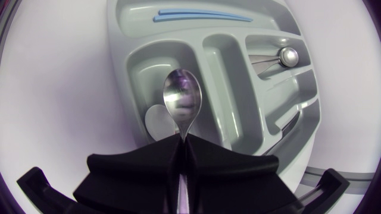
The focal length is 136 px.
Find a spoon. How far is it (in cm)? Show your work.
Location: (182, 106)
Opposite edges: (173, 71), (192, 122)
Apparent span = √((192 − 173)² + (122 − 71)²) = 54 px
Real span ≈ 4.0 cm
Distance = focal length × real span ÷ apparent span = 136 × 4.0 ÷ 54 = 10.1 cm
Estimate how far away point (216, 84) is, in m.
0.146
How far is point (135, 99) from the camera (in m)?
0.104
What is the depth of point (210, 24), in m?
0.166
